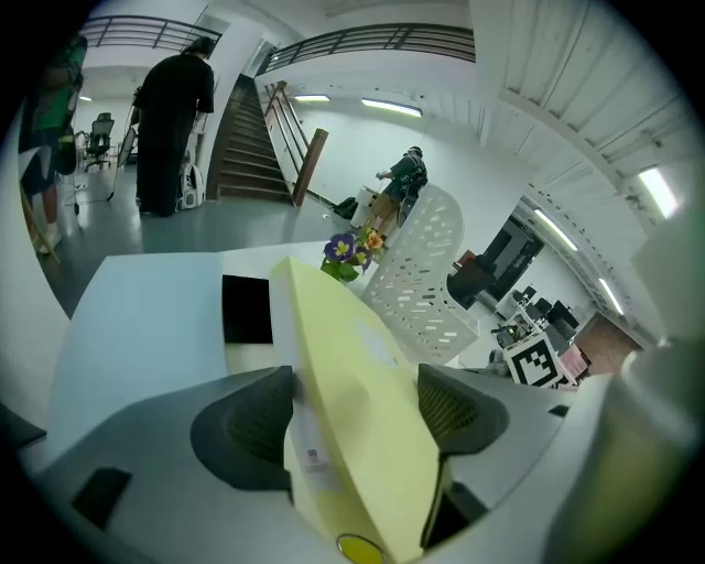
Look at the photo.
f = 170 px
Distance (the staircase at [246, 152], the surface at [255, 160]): 18.8cm
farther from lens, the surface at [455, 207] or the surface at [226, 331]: the surface at [455, 207]
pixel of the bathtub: not in frame
